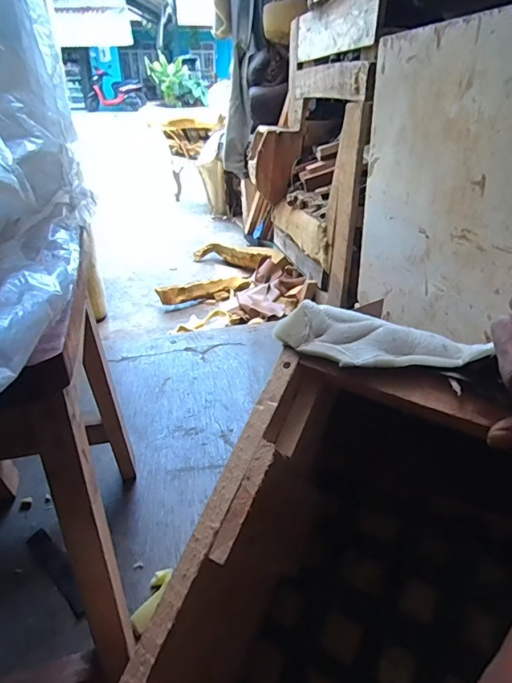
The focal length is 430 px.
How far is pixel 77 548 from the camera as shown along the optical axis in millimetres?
352

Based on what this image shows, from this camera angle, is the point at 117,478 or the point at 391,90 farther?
the point at 391,90

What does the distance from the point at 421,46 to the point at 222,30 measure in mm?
1719

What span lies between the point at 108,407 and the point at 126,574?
0.800 feet

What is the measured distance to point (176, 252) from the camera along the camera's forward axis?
2358mm

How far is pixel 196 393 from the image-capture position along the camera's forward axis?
99.0 centimetres

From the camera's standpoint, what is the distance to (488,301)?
2.605 ft

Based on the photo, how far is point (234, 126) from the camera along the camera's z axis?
209.4cm

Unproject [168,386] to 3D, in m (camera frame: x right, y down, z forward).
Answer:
(-0.207, 0.107, 1.009)

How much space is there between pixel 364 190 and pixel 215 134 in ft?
5.458

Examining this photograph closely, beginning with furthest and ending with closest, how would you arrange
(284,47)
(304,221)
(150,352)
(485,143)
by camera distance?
(284,47) > (304,221) > (150,352) > (485,143)

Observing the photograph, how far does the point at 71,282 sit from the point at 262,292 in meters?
1.193

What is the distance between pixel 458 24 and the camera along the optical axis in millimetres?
753

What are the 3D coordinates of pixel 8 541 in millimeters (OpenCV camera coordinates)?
(-382, 309, 659)

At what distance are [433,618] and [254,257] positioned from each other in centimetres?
150.6

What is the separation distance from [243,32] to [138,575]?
2127 mm

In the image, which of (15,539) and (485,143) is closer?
(15,539)

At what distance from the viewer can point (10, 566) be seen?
0.640m

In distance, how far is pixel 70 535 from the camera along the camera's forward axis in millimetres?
348

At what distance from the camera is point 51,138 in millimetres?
409

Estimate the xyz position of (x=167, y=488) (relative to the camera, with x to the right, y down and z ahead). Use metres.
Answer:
(-0.157, 0.263, 0.763)

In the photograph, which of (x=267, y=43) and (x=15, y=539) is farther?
(x=267, y=43)

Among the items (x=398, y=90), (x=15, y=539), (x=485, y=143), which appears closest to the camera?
(x=15, y=539)
